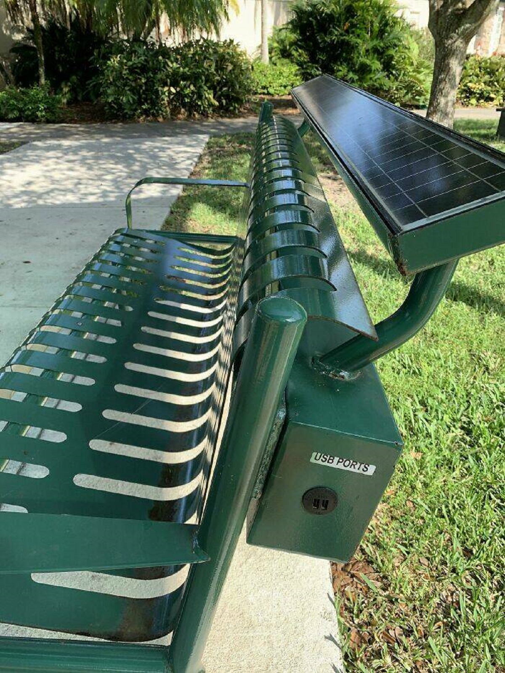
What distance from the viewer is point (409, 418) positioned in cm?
252

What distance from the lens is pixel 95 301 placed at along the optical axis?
2.10 meters

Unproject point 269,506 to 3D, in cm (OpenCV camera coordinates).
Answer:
(4, 36, 107)

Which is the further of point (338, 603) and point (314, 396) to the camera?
point (338, 603)

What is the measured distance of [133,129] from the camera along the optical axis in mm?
9883

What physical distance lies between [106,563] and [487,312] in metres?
3.27

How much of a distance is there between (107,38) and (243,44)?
6.50 metres

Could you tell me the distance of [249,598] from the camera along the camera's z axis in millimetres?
1697

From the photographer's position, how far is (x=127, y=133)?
31.3 ft

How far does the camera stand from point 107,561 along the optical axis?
2.83ft

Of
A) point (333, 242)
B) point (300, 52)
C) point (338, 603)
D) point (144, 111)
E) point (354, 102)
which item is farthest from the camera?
point (300, 52)

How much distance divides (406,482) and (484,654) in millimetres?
716

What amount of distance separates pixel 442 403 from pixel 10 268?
328 cm

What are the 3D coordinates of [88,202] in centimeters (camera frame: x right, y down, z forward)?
(-181, -148, 564)

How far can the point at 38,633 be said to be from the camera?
5.21 feet

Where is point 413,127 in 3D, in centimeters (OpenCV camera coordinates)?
(45, -59, 144)

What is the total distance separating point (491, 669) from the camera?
153cm

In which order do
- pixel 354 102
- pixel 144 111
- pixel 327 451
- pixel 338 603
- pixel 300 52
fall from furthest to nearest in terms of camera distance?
pixel 300 52 → pixel 144 111 → pixel 354 102 → pixel 338 603 → pixel 327 451

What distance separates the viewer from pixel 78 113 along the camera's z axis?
11383 mm

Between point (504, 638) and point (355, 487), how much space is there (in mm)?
1061

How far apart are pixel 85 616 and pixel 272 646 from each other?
2.22 feet

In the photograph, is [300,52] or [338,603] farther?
[300,52]

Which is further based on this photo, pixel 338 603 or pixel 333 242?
pixel 338 603
